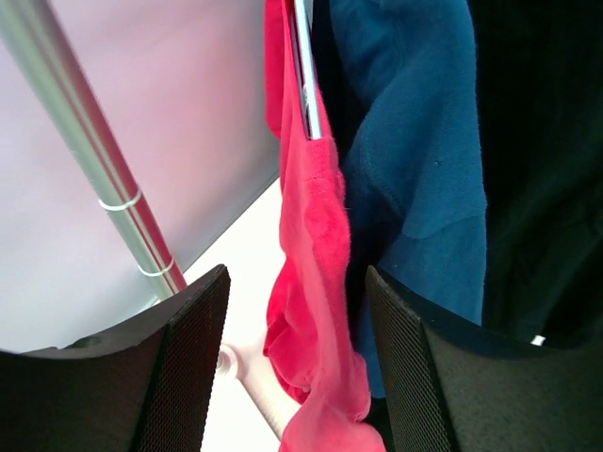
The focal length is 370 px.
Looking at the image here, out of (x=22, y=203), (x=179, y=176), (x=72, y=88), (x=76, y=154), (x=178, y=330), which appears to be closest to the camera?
(x=178, y=330)

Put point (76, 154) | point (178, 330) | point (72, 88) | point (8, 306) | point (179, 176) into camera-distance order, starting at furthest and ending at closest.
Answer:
point (179, 176)
point (8, 306)
point (76, 154)
point (72, 88)
point (178, 330)

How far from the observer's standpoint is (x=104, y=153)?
0.547 feet

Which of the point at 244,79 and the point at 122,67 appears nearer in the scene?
the point at 122,67

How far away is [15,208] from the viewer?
0.333 m

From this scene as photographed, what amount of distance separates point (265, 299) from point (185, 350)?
0.417 meters

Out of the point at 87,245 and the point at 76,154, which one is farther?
the point at 87,245

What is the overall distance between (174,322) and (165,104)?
38.5 centimetres

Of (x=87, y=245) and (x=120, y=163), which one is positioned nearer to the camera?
(x=120, y=163)

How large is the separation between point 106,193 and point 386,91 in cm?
14.2

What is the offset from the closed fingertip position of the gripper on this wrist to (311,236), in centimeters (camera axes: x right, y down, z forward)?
(0.5, -1.6, 0.2)

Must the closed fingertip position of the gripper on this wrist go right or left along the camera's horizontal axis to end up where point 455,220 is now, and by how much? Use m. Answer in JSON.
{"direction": "right", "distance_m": 0.062}

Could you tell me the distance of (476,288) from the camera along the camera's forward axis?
0.183 m

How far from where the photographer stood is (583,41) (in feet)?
0.590

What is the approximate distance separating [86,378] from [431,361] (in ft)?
0.210

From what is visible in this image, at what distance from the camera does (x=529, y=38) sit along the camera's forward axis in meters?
0.200

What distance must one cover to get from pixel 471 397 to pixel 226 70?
0.483 metres

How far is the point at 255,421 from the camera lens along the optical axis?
0.403 m

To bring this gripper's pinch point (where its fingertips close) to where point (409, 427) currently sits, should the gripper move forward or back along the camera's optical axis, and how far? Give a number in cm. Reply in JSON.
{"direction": "back", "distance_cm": 5.6}

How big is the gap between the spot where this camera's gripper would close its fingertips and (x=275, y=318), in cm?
33.0

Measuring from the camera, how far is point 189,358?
0.318 feet

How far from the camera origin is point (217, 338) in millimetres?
128

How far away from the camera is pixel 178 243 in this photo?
54.5 centimetres

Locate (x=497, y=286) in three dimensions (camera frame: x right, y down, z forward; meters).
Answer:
(0.137, 0.041, 0.258)

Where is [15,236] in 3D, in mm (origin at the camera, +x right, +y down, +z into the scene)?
(-274, 7, 346)

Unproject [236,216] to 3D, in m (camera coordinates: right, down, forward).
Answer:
(-0.108, -0.022, 0.602)

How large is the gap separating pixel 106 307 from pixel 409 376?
498mm
